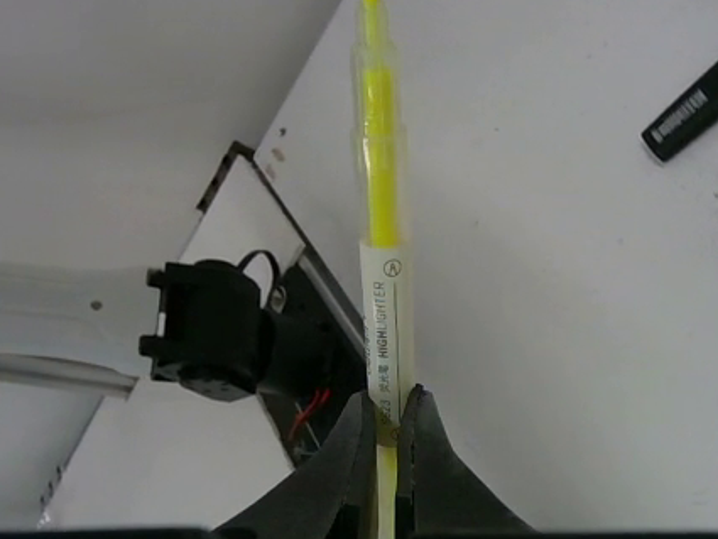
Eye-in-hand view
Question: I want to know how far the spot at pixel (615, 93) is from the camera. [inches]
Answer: 16

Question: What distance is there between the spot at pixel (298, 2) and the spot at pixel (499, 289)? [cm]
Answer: 43

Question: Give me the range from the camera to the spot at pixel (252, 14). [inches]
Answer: 28

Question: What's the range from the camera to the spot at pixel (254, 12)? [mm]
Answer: 698

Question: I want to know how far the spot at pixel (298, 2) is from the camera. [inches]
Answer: 28

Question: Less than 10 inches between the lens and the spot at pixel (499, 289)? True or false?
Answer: false

